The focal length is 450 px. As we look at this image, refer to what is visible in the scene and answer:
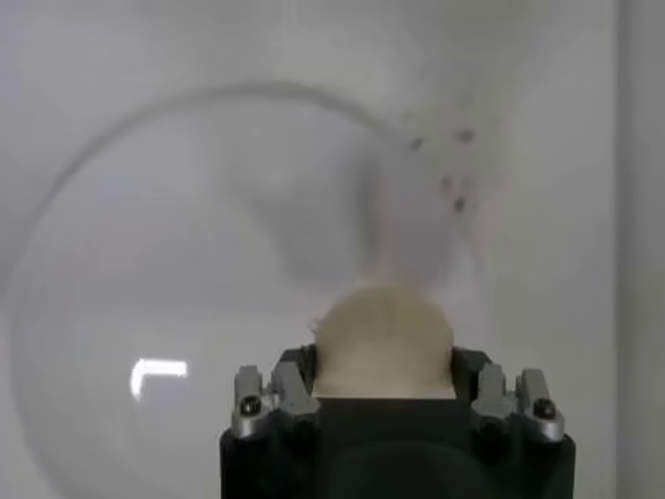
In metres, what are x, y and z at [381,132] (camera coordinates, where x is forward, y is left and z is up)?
(0.299, -0.033, 0.078)

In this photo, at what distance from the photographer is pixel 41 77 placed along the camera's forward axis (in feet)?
0.928

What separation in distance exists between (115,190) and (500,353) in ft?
0.903

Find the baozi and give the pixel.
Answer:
(381, 342)

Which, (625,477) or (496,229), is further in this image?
(625,477)

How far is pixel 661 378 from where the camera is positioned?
1.117 ft

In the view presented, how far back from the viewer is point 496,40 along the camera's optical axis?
32.2 cm

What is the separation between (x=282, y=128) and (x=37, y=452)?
249 millimetres

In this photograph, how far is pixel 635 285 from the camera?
1.108ft

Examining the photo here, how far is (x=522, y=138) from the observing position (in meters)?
0.325

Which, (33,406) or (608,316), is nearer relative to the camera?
(33,406)

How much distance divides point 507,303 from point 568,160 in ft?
0.392

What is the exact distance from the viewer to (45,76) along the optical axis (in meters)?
0.283

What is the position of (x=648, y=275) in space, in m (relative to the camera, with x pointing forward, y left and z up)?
(0.339, -0.251, -0.021)

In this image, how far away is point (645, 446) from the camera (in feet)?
1.114

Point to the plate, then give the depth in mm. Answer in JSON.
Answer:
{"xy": [165, 286], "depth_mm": 286}

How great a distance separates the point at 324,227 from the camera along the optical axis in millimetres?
300

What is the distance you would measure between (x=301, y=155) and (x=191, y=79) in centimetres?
7.8

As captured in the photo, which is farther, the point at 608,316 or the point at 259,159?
the point at 608,316
